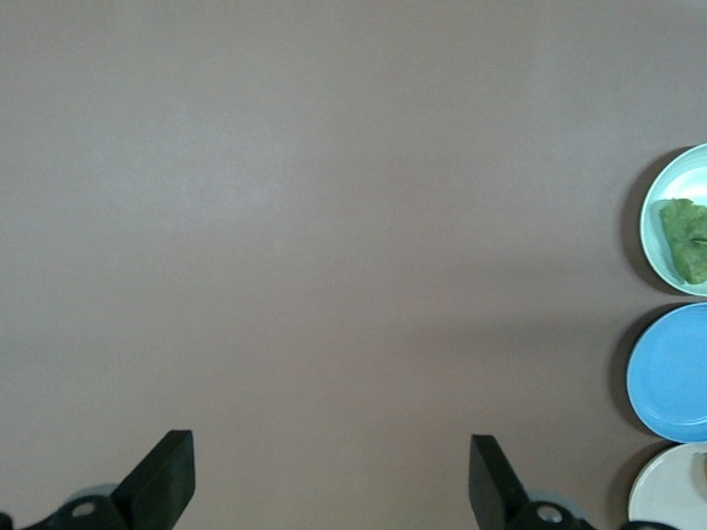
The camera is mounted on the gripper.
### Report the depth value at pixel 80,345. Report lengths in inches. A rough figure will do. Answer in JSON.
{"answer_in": 25}

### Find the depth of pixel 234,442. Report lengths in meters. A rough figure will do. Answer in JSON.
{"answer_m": 0.65}

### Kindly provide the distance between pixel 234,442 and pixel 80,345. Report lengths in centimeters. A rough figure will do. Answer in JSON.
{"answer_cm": 25}

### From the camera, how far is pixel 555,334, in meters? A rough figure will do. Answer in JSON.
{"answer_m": 0.63}

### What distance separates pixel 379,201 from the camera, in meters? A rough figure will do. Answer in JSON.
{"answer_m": 0.62}

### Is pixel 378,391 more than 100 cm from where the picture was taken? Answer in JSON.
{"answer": false}

